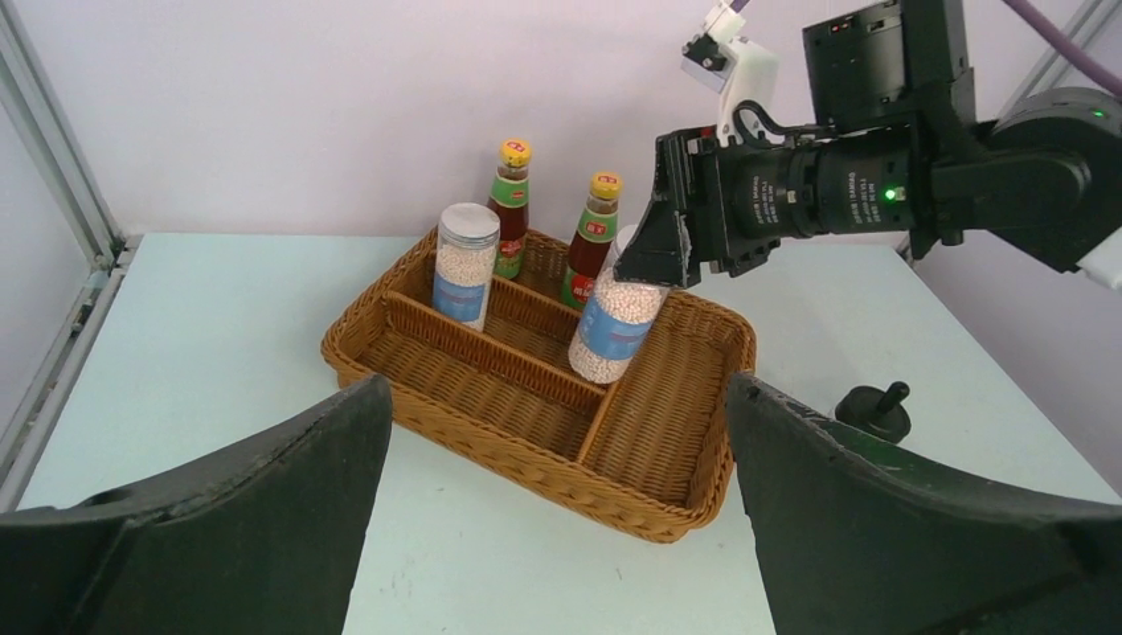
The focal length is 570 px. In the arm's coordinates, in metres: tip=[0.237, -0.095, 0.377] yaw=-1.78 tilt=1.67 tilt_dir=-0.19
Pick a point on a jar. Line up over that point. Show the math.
Jar: pixel (466, 266)
Where the gripper would land: below the picture
Error right in the picture ≈ -0.051 m
Error up in the picture ≈ 0.335 m
Picture right, in the arm's axes = (cos(yaw), sin(yaw)) = (cos(-1.78), sin(-1.78)) = (-0.208, -0.978)
Picture up, in the arm's axes = (-sin(yaw), cos(yaw)) = (0.978, -0.208)
Move = error right × picture right + error up × picture up = -0.051 × (-0.208, -0.978) + 0.335 × (0.978, -0.208) = (0.338, -0.020) m
Goal = tip + move = (0.237, -0.095) + (0.338, -0.020) = (0.575, -0.115) m
Distance to move = √(0.338² + (-0.020)²) = 0.339 m
Lined up already (within 0.02 m)? 0.339 ≥ 0.02, so no
